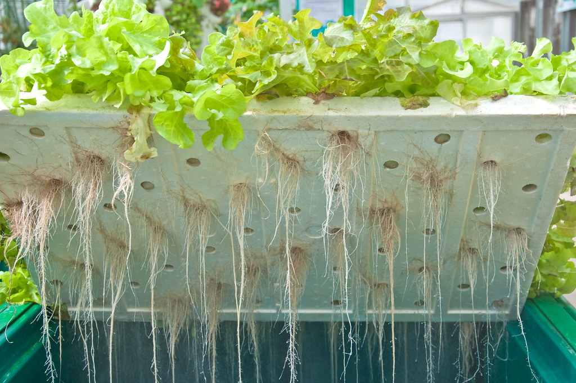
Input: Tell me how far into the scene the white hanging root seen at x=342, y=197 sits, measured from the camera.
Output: 101.1 cm
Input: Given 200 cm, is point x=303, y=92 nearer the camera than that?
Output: Yes
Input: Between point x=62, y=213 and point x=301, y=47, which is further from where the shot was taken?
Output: Point x=62, y=213
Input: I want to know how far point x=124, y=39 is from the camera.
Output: 93.8 cm
